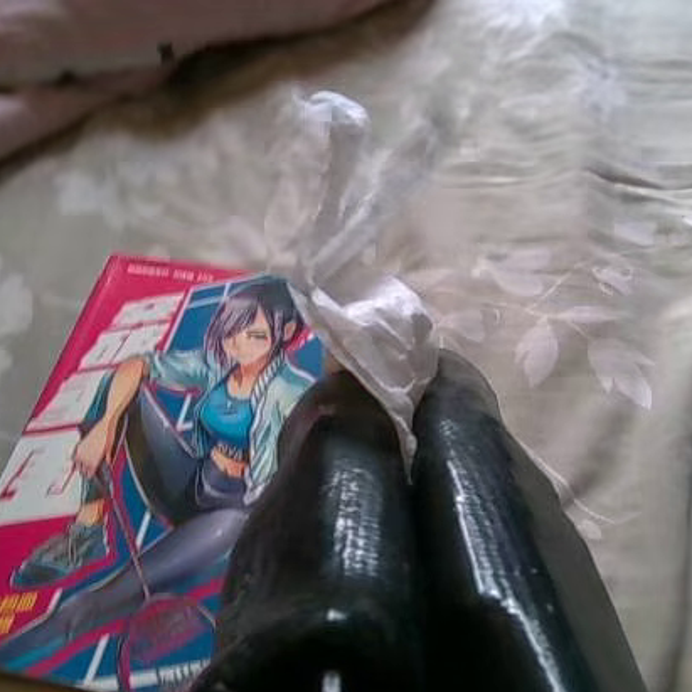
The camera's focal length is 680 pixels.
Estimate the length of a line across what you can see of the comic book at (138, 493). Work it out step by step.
Physical size ≈ 21.1 cm
Edges: (50, 678), (245, 273)
Apparent size = sqrt((245 - 50)^2 + (678 - 273)^2) = 449 px
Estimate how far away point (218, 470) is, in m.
0.30
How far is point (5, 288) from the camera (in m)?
0.37
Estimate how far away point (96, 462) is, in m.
0.31
